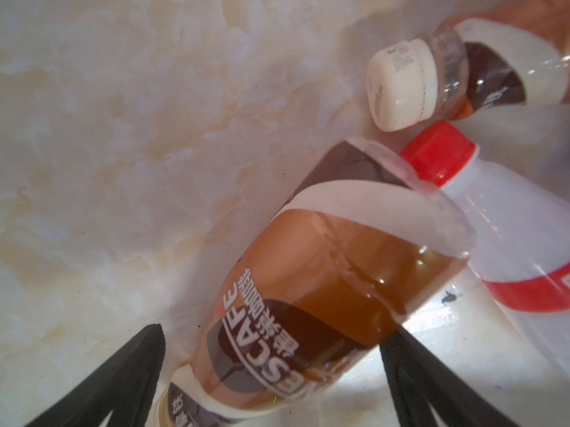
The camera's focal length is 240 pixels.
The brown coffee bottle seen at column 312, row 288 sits 7.6 cm from the camera.
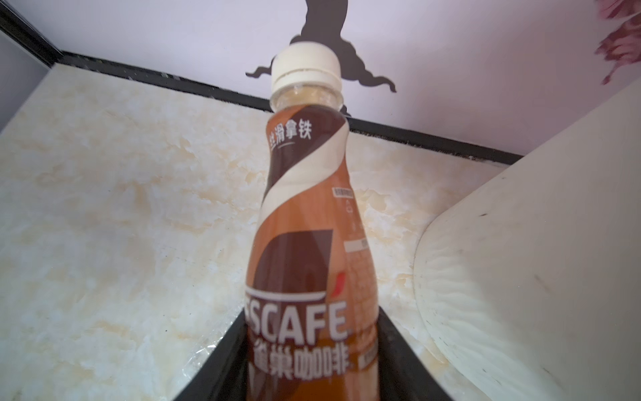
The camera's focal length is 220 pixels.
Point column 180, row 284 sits 31.3 cm from the camera.
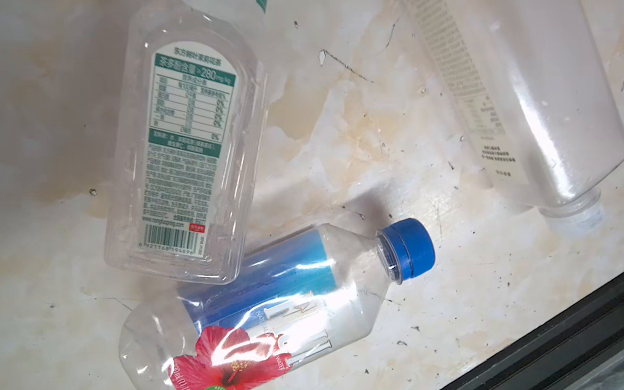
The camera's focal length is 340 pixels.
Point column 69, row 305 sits 19.4 cm from the camera.
